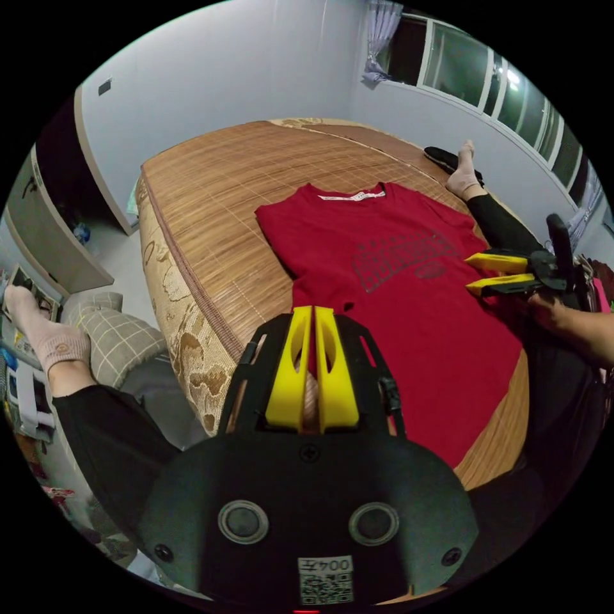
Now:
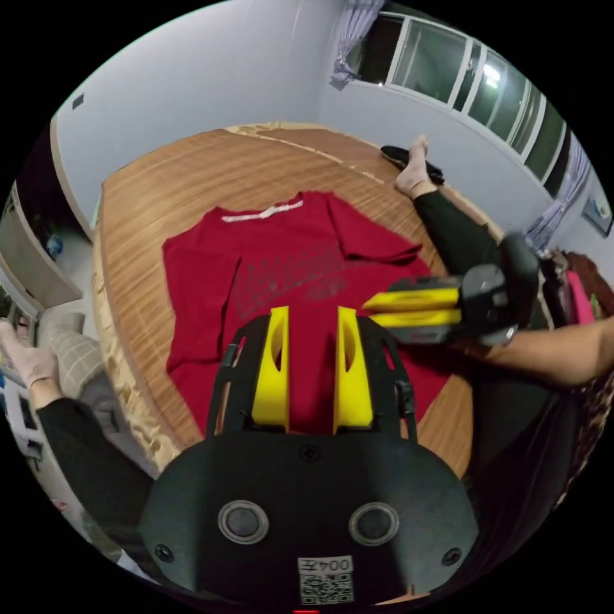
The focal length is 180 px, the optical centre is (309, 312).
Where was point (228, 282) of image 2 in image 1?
[345, 256]
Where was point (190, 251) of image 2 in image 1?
[295, 221]
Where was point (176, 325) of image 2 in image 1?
[296, 295]
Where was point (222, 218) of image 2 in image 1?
[317, 195]
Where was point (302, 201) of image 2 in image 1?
[385, 191]
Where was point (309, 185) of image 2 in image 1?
[381, 178]
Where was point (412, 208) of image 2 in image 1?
[467, 209]
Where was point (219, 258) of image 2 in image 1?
[329, 231]
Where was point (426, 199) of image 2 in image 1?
[479, 201]
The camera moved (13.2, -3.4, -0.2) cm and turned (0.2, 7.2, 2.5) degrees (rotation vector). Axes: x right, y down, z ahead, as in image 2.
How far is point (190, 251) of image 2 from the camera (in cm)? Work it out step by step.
In image 1: (295, 221)
Lens distortion: too large to triangulate
Depth ≈ 24.2 cm
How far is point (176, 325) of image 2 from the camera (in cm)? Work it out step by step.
In image 1: (296, 295)
Lens distortion: too large to triangulate
Depth ≈ 19.5 cm
